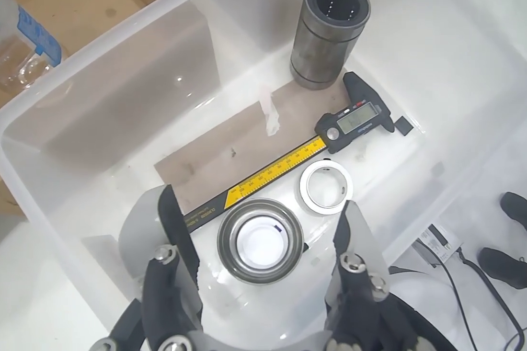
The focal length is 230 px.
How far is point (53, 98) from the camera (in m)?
0.121
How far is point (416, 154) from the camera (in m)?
0.224
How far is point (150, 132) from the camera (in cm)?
20.1
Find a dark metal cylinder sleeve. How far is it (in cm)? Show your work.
Position in the image: (335, 11)
Endpoints: (298, 20), (352, 47)
Apparent span = √((352 − 298)² + (47 − 20)²) = 60 px
True span ≈ 4.8 cm
Depth = focal length × true span ÷ apparent span = 230 × 4.8 ÷ 60 = 18.4 cm
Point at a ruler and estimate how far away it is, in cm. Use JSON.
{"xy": [284, 164], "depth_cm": 20.9}
